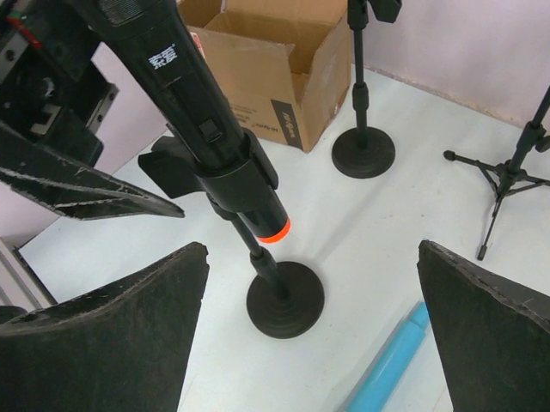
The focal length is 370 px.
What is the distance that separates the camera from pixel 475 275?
98 millimetres

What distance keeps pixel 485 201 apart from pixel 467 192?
1.16 inches

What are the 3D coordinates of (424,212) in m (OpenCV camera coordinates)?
(0.232, 0.010, 0.551)

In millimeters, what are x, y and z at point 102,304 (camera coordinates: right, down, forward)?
(-39, 23, 88)

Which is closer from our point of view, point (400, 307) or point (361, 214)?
point (400, 307)

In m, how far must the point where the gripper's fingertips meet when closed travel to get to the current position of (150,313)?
0.068

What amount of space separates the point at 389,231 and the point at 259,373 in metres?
0.271

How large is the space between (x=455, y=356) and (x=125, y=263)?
1.962 ft

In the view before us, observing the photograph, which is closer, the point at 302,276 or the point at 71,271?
the point at 302,276

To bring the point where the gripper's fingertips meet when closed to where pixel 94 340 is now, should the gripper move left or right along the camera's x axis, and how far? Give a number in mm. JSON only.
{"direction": "left", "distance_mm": 51}

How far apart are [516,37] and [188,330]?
2.094ft

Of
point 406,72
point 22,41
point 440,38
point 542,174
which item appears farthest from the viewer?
point 406,72

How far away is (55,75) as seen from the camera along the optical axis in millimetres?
248

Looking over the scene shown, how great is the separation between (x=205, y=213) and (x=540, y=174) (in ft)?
1.801

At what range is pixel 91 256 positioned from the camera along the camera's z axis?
2.125 feet

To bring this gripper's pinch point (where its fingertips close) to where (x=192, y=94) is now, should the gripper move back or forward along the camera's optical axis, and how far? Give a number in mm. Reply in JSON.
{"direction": "forward", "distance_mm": 52}

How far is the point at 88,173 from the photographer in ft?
0.749

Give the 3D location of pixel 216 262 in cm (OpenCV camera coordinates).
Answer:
(-9.0, 8.8, 58.7)

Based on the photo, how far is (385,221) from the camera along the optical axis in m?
0.558

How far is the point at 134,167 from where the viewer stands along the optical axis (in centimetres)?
74.5

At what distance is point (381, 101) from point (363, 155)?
15.6cm

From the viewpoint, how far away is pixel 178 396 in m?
0.123

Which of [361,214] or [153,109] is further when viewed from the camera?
[153,109]

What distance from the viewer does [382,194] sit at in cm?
58.5

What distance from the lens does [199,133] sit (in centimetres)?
21.6

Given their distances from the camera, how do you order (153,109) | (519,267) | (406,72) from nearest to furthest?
(519,267) < (406,72) < (153,109)

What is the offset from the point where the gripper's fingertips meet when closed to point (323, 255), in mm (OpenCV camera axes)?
(59, 56, 402)
